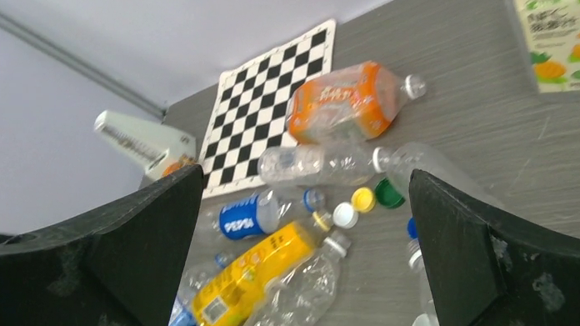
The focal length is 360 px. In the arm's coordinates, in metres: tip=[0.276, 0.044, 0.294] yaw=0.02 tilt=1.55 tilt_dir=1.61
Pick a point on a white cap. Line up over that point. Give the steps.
White cap: pixel (344, 213)
Going straight down, the gripper lands at: (495, 303)
Gap right in the picture ~ -0.144 m
Gap up in the picture ~ 0.124 m
Picture right, in the arm's axes = (cos(yaw), sin(yaw)) = (cos(0.02), sin(0.02)) = (1.000, 0.020)
Picture up, in the arm's axes = (-sin(yaw), cos(yaw)) = (-0.020, 1.000)
Move = gap right * picture right + gap up * picture up = -0.144 * (1.000, 0.020) + 0.124 * (-0.020, 1.000) = (-0.146, 0.121) m
Goal = tip + move = (0.276, 0.044) + (-0.146, 0.121) = (0.130, 0.165) m
Distance to move = sqrt((-0.146)**2 + 0.121**2) = 0.190 m
Already lined up (within 0.02 m)? 0.190 >= 0.02, so no
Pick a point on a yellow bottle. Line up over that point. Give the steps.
Yellow bottle: pixel (227, 299)
Going straight down, the gripper lands at: (495, 303)
Gap right in the picture ~ -0.294 m
Gap up in the picture ~ 0.032 m
Picture right, in the arm's axes = (cos(yaw), sin(yaw)) = (cos(0.02), sin(0.02)) = (1.000, 0.020)
Picture up, in the arm's axes = (-sin(yaw), cos(yaw)) = (-0.020, 1.000)
Move = gap right * picture right + gap up * picture up = -0.294 * (1.000, 0.020) + 0.032 * (-0.020, 1.000) = (-0.295, 0.026) m
Goal = tip + move = (0.276, 0.044) + (-0.295, 0.026) = (-0.019, 0.070) m
Distance to move = sqrt((-0.295)**2 + 0.026**2) = 0.296 m
Already lined up (within 0.02 m)? 0.296 >= 0.02, so no
